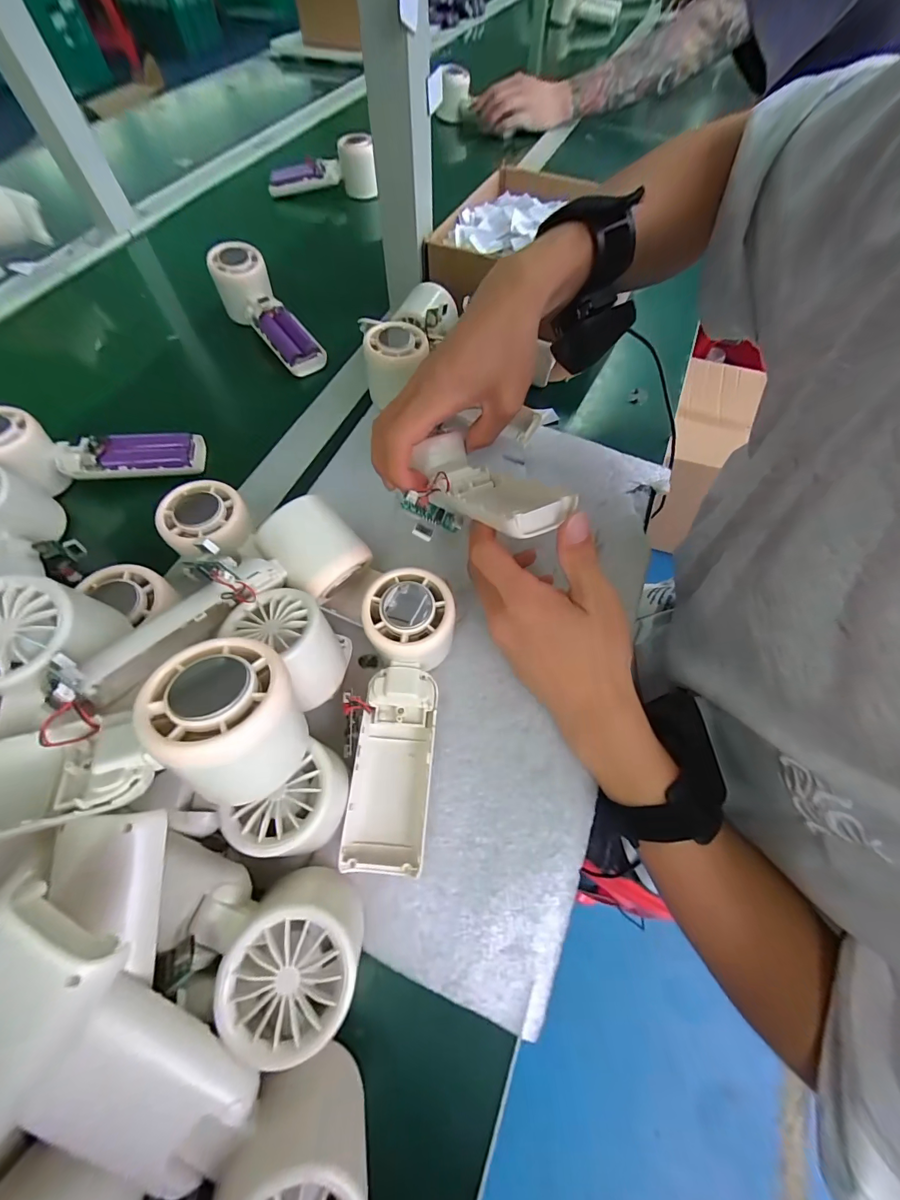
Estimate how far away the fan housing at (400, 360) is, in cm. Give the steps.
Edge pixels: (381, 321), (381, 410)
Physical size ~ 8.1 cm
Size in pixels = 410 - 321 = 89 px
Focal length ~ 410 px
Distance = focal length * physical size / size in pixels = 410 * 8.1 / 89 = 37.3 cm
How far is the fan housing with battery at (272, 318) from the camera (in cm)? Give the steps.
Edge pixels: (217, 244), (306, 377)
Physical size ~ 17.2 cm
Size in pixels = sqrt((306 - 217)**2 + (377 - 244)**2) = 160 px
Distance = focal length * physical size / size in pixels = 410 * 17.2 / 160 = 44.1 cm
